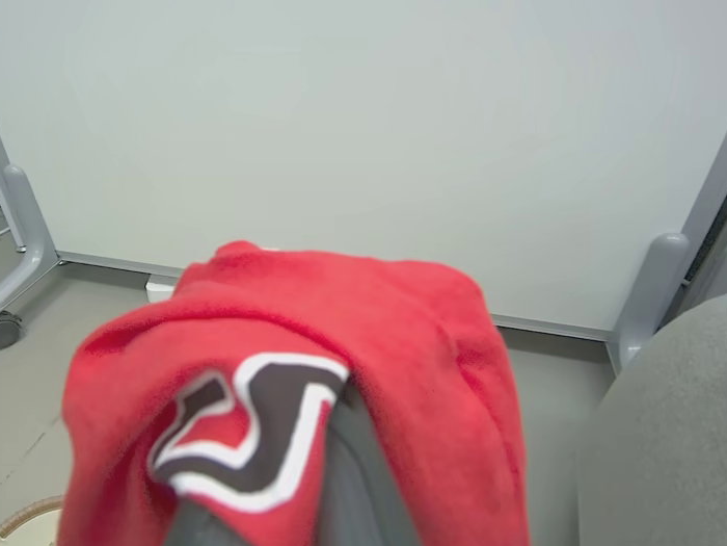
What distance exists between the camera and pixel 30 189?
2.562 feet

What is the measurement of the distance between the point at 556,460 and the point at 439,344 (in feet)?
2.125

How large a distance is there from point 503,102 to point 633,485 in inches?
15.85

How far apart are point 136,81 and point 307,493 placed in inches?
27.87

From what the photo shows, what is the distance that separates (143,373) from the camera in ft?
0.223

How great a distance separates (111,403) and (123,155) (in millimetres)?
740

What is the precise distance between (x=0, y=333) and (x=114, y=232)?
244 millimetres

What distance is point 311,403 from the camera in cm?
6.6

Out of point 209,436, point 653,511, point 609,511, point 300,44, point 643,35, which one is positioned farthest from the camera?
point 300,44

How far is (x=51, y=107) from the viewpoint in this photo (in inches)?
27.00

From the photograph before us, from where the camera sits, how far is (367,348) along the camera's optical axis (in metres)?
0.076

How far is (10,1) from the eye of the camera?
60.8 cm

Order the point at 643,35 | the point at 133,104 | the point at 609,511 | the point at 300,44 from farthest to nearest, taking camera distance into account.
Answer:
the point at 133,104
the point at 300,44
the point at 643,35
the point at 609,511

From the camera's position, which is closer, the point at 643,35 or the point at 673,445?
the point at 673,445

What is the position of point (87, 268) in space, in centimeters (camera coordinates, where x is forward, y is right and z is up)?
(93.2, -54.0, 1.0)

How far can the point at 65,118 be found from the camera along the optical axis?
69.2 centimetres

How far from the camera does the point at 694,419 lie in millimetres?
340

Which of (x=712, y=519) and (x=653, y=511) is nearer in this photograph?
(x=712, y=519)

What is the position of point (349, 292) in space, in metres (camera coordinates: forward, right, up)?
(0.084, -0.003, -0.003)

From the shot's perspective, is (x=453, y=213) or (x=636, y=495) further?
(x=453, y=213)

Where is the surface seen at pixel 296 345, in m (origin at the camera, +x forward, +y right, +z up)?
(0.071, -0.010, -0.010)

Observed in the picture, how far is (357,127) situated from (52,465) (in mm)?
577

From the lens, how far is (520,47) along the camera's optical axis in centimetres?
55.5
